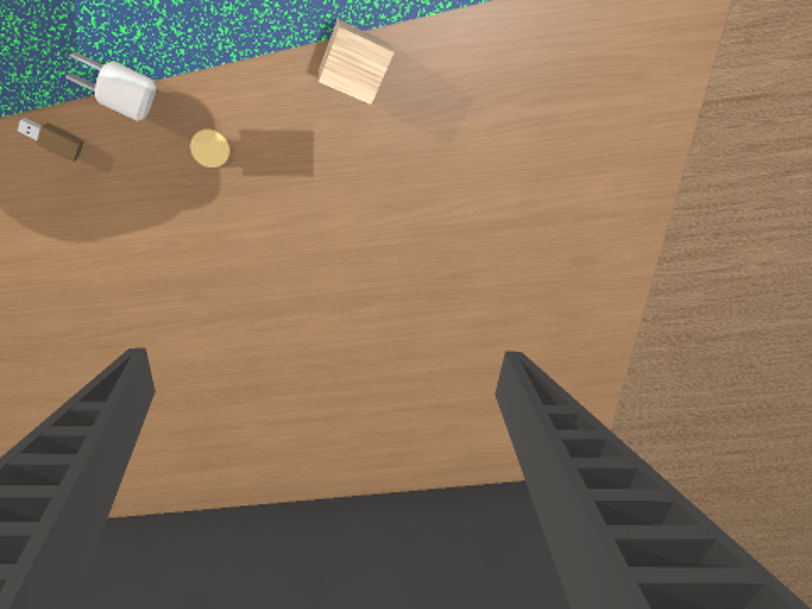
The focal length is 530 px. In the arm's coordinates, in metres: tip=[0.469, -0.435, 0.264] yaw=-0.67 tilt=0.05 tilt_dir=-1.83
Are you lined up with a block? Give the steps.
Block: pixel (354, 61)
Going straight down, the gripper lands at: (320, 109)
Gap right in the image ≈ 0.017 m
Gap up in the image ≈ 0.034 m
Image right, in the arm's axes = (cos(yaw), sin(yaw)) = (cos(-0.67), sin(-0.67)) = (0.784, -0.621)
Image up, in the arm's axes = (-sin(yaw), cos(yaw)) = (0.621, 0.784)
Move = gap right × image right + gap up × image up = 0.017 × (0.784, -0.621) + 0.034 × (0.621, 0.784) = (0.034, 0.016) m
New position = tip + move = (0.469, -0.435) + (0.034, 0.016) = (0.503, -0.419) m
Length of the move = √(0.034² + 0.016²) = 0.038 m
Lined up (within 0.02 m)? 0.038 ≥ 0.02, so no
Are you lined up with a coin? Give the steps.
Coin: pixel (210, 148)
Going straight down, the gripper lands at: (320, 109)
Gap right in the image ≈ -0.070 m
Gap up in the image ≈ -0.024 m
Image right, in the arm's axes = (cos(yaw), sin(yaw)) = (cos(-0.67), sin(-0.67)) = (0.784, -0.621)
Image up, in the arm's axes = (-sin(yaw), cos(yaw)) = (0.621, 0.784)
Move = gap right × image right + gap up × image up = -0.070 × (0.784, -0.621) + (-0.024) × (0.621, 0.784) = (-0.070, 0.025) m
New position = tip + move = (0.469, -0.435) + (-0.070, 0.025) = (0.399, -0.410) m
Length of the move = √((-0.070)² + 0.025²) = 0.074 m
Lined up (within 0.02 m)? 0.074 ≥ 0.02, so no
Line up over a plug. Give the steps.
Plug: pixel (119, 87)
Going straight down, the gripper lands at: (320, 109)
Gap right in the image ≈ -0.113 m
Gap up in the image ≈ 0.017 m
Image right, in the arm's axes = (cos(yaw), sin(yaw)) = (cos(-0.67), sin(-0.67)) = (0.784, -0.621)
Image up, in the arm's axes = (-sin(yaw), cos(yaw)) = (0.621, 0.784)
Move = gap right × image right + gap up × image up = -0.113 × (0.784, -0.621) + 0.017 × (0.621, 0.784) = (-0.078, 0.084) m
New position = tip + move = (0.469, -0.435) + (-0.078, 0.084) = (0.391, -0.351) m
Length of the move = √((-0.078)² + 0.084²) = 0.115 m
Lined up before moving (within 0.02 m)? 0.115 ≥ 0.02, so no
